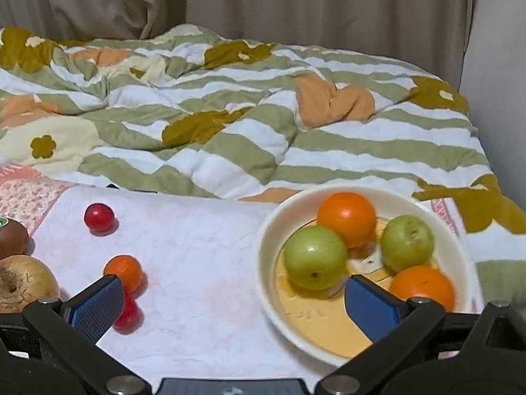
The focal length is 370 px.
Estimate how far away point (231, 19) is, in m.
1.356
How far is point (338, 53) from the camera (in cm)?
115.7
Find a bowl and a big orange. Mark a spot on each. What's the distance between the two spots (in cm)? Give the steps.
Bowl: at (295, 212), depth ≈ 35.1 cm
Big orange: at (345, 212), depth ≈ 31.9 cm
Difference in the image plane ≈ 4.0 cm
Depth difference = 35.1 − 31.9 = 3.2 cm
Distance = √(difference in the image plane² + depth difference²) = √(4.0² + 3.2²) = 5.1 cm
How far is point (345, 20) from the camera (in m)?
1.253
